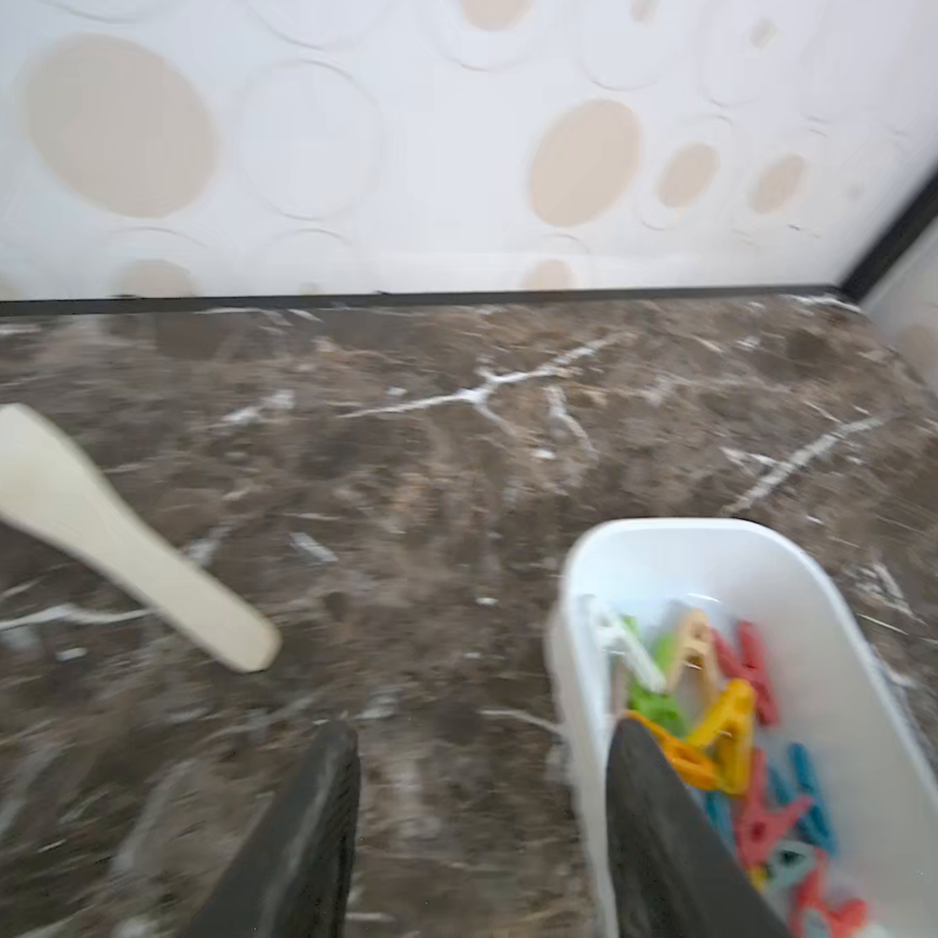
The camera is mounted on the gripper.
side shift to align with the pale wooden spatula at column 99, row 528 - Left 20.2 cm
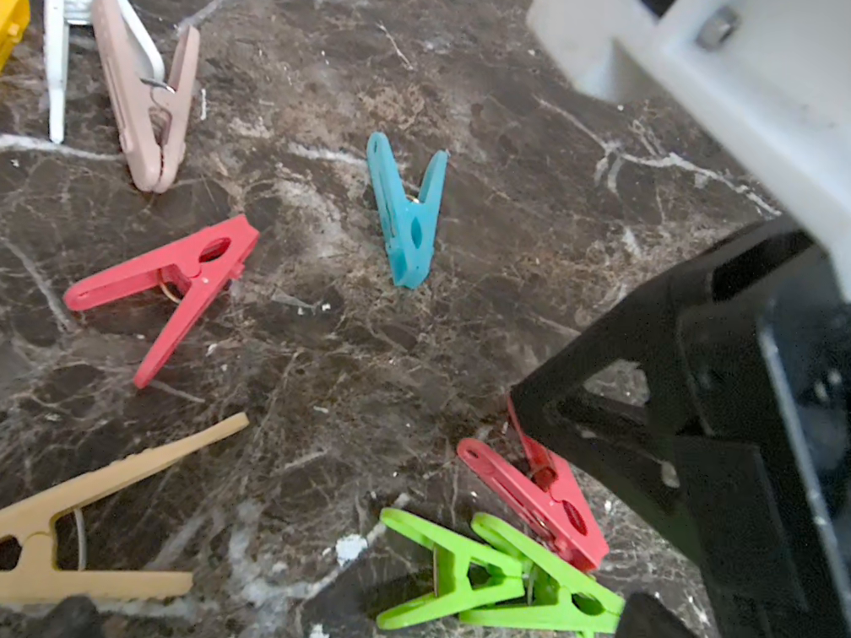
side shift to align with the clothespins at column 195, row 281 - Left 4.6 cm
